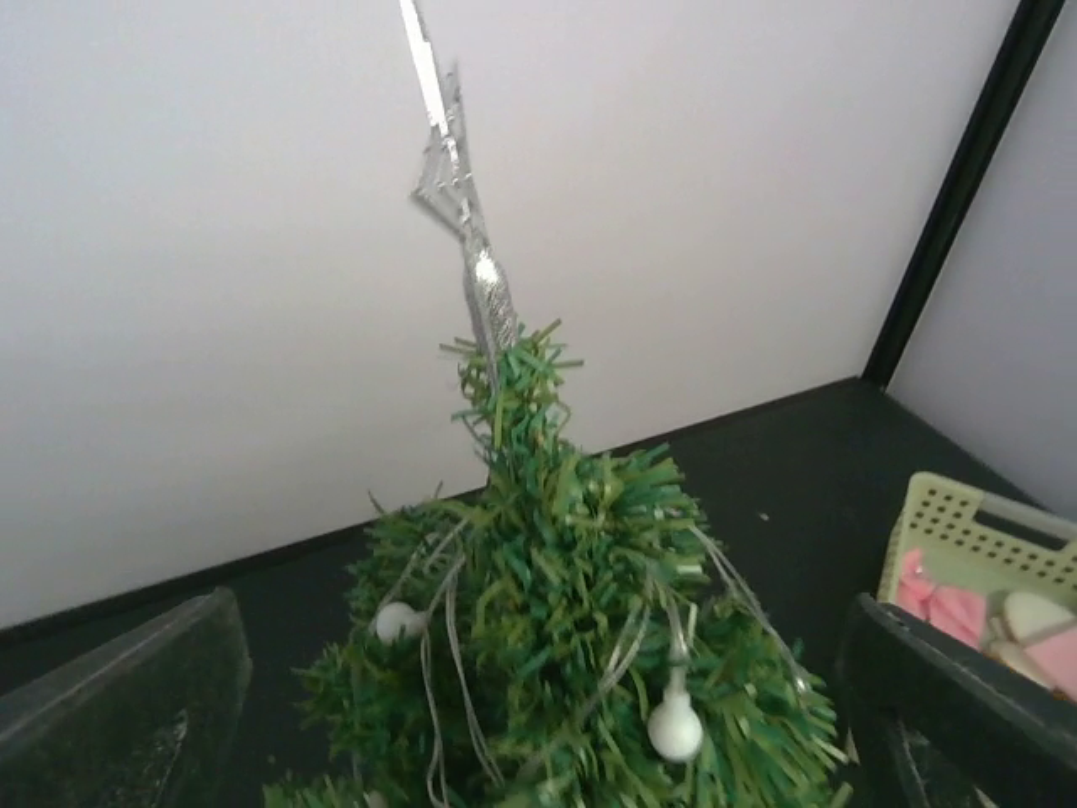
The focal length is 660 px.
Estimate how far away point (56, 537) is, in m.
0.557
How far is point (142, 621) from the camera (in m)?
0.599
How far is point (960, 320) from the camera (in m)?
0.838
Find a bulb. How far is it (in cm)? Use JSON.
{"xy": [675, 728], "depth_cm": 19.3}
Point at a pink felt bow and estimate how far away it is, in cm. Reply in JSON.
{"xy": [954, 610], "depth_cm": 61.6}
